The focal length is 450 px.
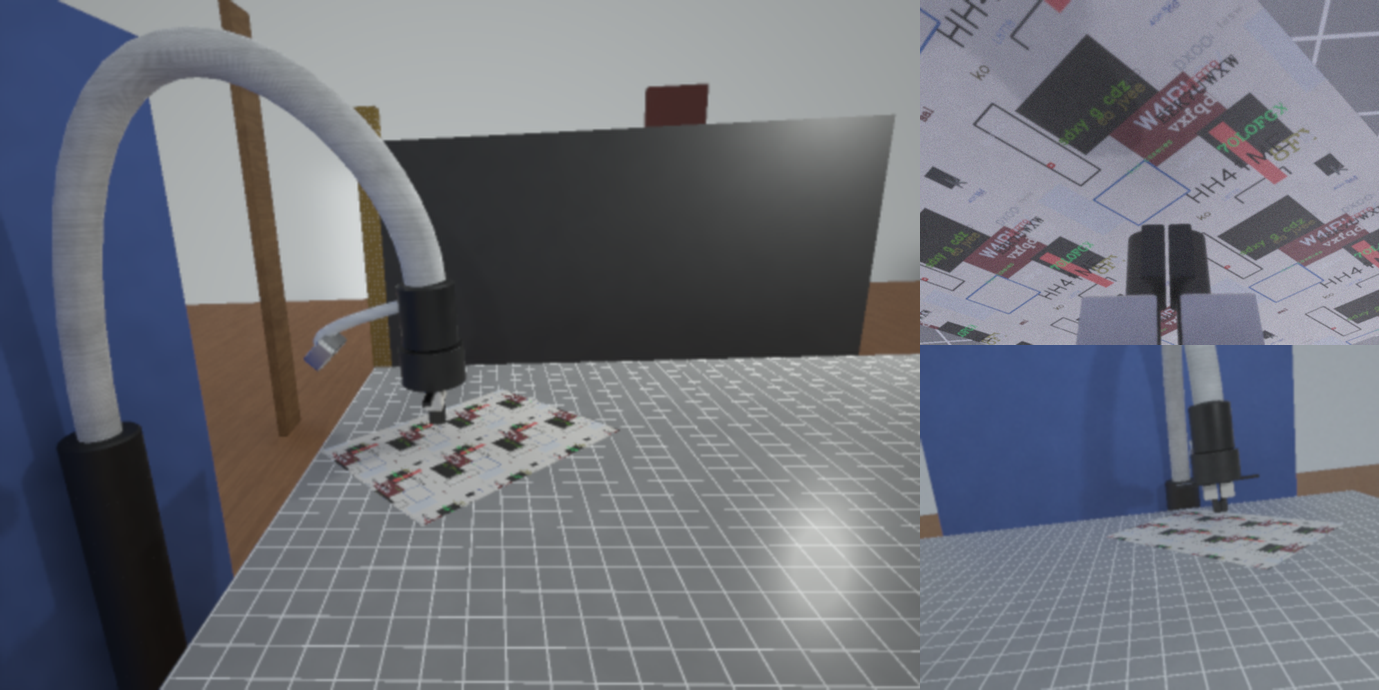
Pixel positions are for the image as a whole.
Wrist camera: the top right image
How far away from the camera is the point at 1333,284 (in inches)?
8.07

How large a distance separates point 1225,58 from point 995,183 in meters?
0.085

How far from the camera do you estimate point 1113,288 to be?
20.1cm

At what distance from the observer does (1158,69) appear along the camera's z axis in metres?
0.121

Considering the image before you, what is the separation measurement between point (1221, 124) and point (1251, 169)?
0.023 meters

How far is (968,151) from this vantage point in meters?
0.140

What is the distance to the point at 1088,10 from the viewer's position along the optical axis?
10.9cm

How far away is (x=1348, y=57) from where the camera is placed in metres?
0.120

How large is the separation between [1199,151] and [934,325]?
16.5cm

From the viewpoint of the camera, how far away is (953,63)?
0.118 meters

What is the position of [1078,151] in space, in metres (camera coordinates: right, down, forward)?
(-0.022, -0.007, 0.141)

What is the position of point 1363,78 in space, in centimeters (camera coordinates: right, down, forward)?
(6.0, -2.6, 12.5)

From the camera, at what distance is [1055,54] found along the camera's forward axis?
4.59 inches

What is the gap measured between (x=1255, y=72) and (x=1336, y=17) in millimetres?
24

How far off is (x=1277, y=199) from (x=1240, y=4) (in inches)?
3.00

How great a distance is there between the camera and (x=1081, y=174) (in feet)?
0.487

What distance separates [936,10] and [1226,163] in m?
0.093

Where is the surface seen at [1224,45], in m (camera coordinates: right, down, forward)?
(0.020, -0.033, 0.116)
